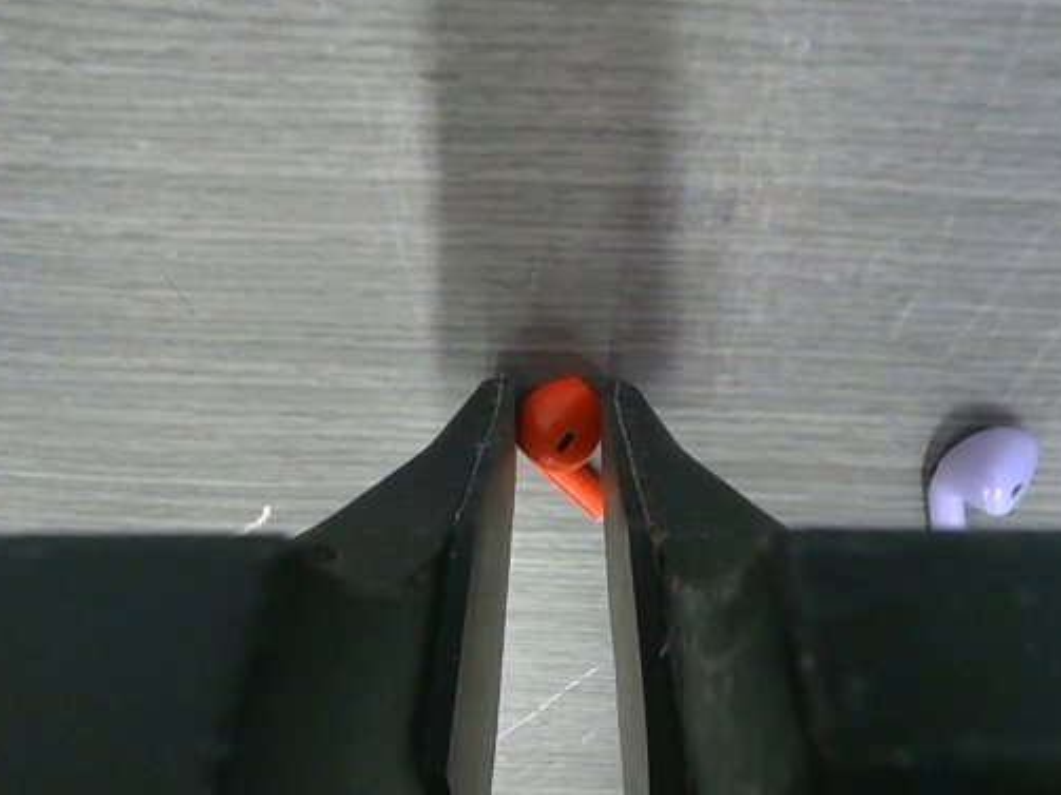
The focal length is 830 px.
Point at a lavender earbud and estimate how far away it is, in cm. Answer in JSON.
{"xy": [988, 473], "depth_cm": 14.7}
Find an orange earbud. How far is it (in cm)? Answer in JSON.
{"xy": [562, 414], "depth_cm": 14.3}
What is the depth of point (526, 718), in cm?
19.8
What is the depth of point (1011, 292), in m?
0.139
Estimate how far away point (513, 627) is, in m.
0.182
